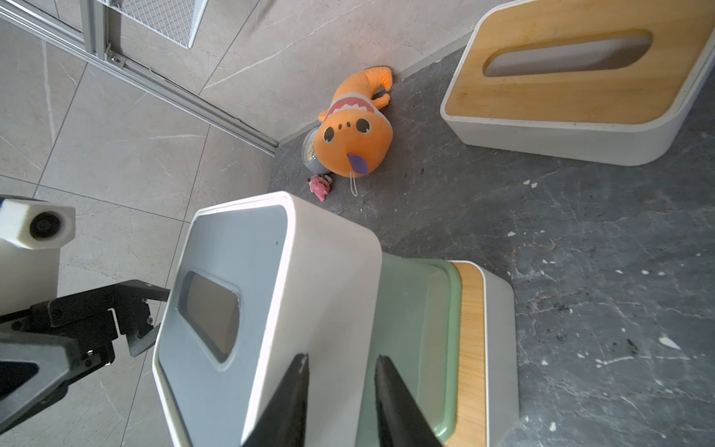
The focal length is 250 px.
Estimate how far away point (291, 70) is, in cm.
51.6
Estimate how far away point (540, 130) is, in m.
0.222
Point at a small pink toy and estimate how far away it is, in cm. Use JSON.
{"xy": [320, 186], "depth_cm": 49.5}
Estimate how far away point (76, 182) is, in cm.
51.9
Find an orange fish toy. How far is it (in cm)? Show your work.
Pixel: (352, 132)
Opposite edges: (329, 106), (393, 134)
Size in the image = √((393 - 329)² + (134 - 106)²) = 70 px
True size ≈ 10.9 cm
Distance from the camera = focal length · true size / size in the image = 250 · 10.9 / 70 = 38.9 cm
